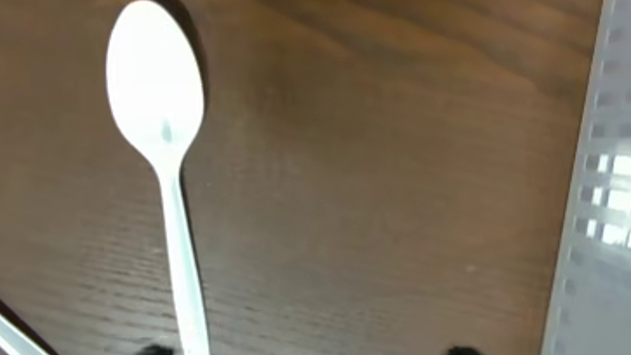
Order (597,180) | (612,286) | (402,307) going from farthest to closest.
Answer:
(402,307), (597,180), (612,286)

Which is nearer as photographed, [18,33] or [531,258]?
[18,33]

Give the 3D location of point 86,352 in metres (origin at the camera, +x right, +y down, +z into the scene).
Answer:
(-0.100, 0.076, 0.242)

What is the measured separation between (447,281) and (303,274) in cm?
6.5

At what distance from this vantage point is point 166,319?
0.801ft

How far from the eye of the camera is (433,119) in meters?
0.249

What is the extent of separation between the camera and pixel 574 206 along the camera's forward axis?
0.250 meters

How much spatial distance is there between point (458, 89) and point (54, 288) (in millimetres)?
194

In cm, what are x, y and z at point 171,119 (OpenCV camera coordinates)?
(-6.0, -2.4, 23.2)

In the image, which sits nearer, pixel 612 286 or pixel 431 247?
pixel 612 286

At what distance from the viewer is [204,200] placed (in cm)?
24.2

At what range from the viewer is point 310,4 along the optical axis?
239mm

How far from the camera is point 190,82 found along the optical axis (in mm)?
231

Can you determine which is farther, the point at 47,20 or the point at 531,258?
the point at 531,258

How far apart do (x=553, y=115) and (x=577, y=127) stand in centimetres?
1.3

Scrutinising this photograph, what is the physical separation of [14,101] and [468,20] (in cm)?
19.5

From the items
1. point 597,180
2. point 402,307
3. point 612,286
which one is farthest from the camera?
point 402,307

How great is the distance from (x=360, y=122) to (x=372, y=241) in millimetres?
52

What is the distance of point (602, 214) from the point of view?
22.5cm

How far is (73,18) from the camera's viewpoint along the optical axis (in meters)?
0.230

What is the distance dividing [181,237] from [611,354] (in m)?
0.172

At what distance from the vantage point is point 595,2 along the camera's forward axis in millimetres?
252

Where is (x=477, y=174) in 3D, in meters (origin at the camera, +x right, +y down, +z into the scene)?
(0.072, -0.001, 0.253)
